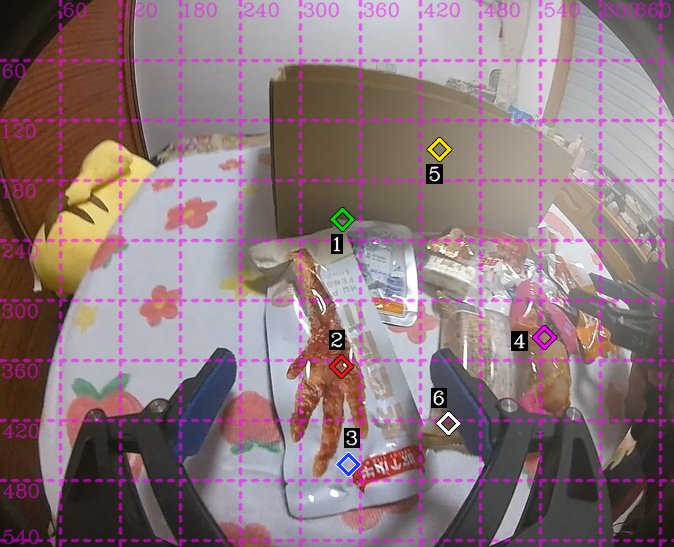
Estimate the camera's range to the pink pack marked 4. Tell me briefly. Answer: 13.0 centimetres from the camera.
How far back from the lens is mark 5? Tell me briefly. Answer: Close to 15.6 centimetres.
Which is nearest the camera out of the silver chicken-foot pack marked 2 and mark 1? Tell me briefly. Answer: The silver chicken-foot pack marked 2 sits closer.
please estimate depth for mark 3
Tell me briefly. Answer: The depth is 9.7 centimetres.
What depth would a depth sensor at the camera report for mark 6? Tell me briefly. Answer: Maybe 11.2 centimetres.
